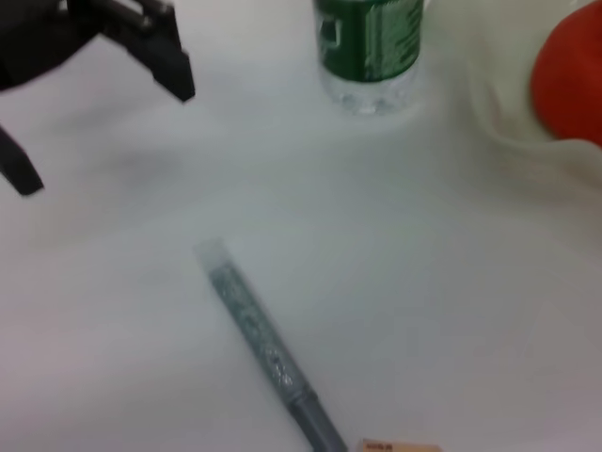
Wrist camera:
Operator: Which sits further from the lens, the spot at pixel x=428, y=436 or the spot at pixel x=331, y=120?
Robot: The spot at pixel x=331, y=120.
Operator: Estimate how far the knife at x=268, y=353 lies from the spot at pixel x=425, y=157 in the physical scene. Roughly is fine.
Robot: 142 mm.
Operator: distance camera the spot at pixel x=506, y=318
Roughly is fine.
Robot: 264 mm.
Operator: I want the depth gap: how far behind the knife at x=268, y=353 is the spot at pixel x=425, y=157? Roughly is fine.
Robot: 63 mm.
Operator: the depth at the spot at pixel x=112, y=222? Roughly is fine.
Robot: 315 mm.
Operator: What's nearer the camera in this picture, the spot at pixel x=7, y=347 or the spot at pixel x=534, y=63?
Robot: The spot at pixel x=7, y=347.
Operator: distance between the spot at pixel x=7, y=347 and the spot at pixel x=506, y=318? Roughly is fine.
Robot: 238 mm.
